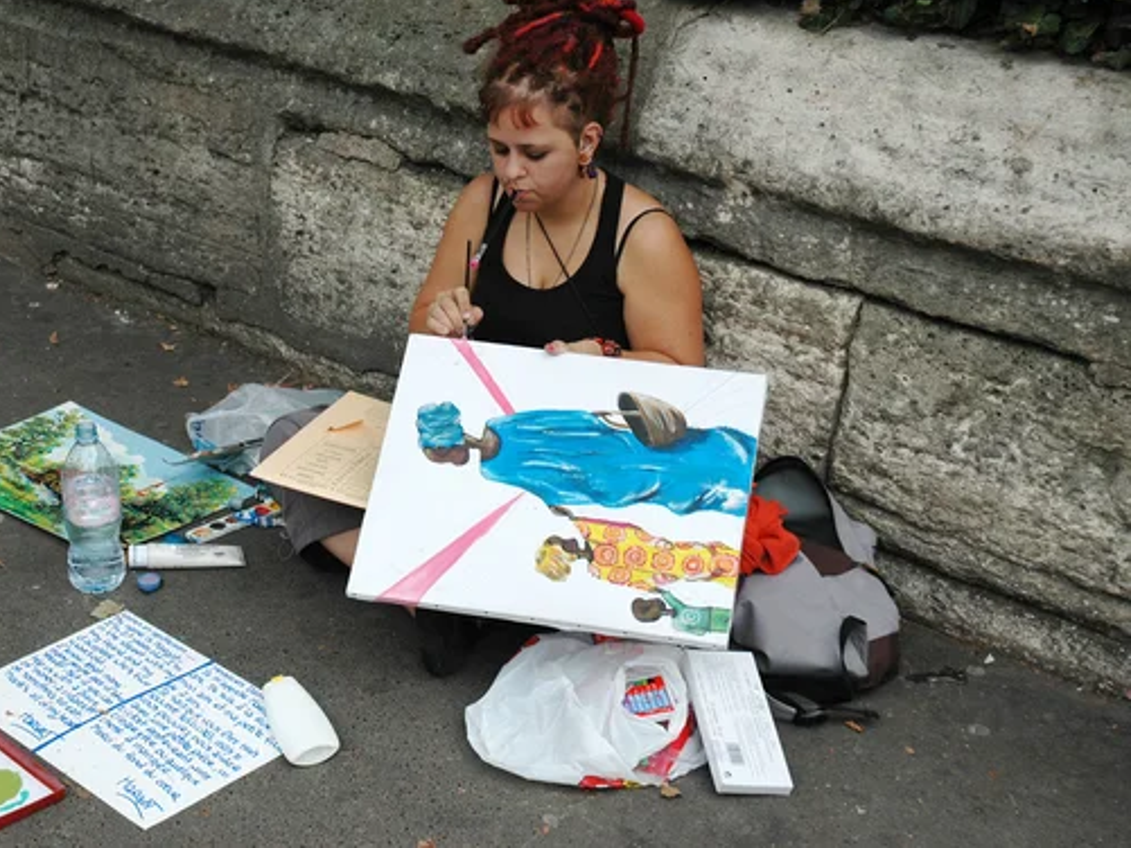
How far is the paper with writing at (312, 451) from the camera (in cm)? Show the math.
Edges: (251, 471), (367, 504)
Actual size ≈ 26.9 cm
Size in the image = √((367 - 251)² + (504 - 471)²) = 121 px
Focal length ≈ 1540 px
Depth = focal length × actual size / size in the image = 1540 × 26.9 / 121 = 342.4 cm
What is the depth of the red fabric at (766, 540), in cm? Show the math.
Edges: (769, 500), (769, 575)
Actual size ≈ 15.8 cm
Size in the image = 575 - 500 = 75 px
Depth = focal length × actual size / size in the image = 1540 × 15.8 / 75 = 324.4 cm
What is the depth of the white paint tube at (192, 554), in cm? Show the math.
Edges: (125, 556), (245, 556)
Actual size ≈ 28.1 cm
Size in the image = 245 - 125 = 120 px
Depth = focal length × actual size / size in the image = 1540 × 28.1 / 120 = 360.6 cm
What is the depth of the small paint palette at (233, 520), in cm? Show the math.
Edges: (185, 539), (279, 507)
Actual size ≈ 24.8 cm
Size in the image = √((279 - 185)² + (539 - 507)²) = 99 px
Depth = focal length × actual size / size in the image = 1540 × 24.8 / 99 = 385.8 cm
